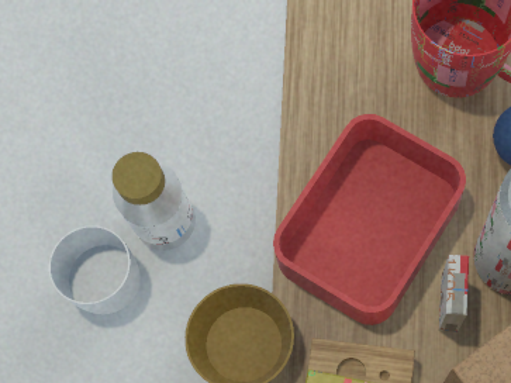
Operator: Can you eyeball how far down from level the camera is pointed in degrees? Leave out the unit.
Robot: 70
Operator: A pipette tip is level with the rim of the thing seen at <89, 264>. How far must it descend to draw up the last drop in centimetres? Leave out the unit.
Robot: 3.7
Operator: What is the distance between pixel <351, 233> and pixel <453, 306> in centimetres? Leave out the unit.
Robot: 10.4
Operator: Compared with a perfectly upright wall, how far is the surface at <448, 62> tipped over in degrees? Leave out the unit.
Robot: 1
